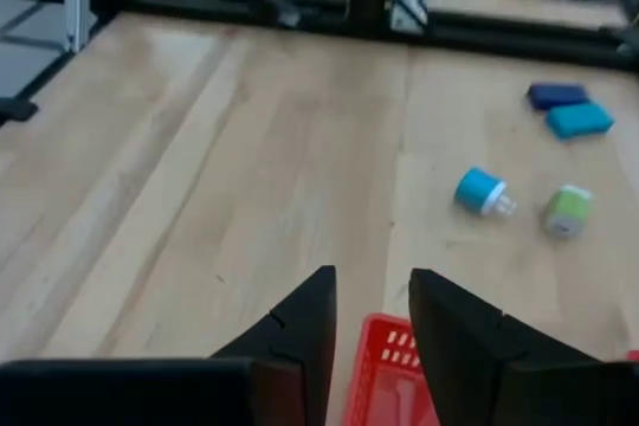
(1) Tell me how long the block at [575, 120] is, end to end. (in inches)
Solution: 2.6 in
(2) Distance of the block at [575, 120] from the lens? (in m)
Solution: 0.411 m
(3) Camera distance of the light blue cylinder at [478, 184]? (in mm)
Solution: 334 mm
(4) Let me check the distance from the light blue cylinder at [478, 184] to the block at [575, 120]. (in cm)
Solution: 17.3 cm
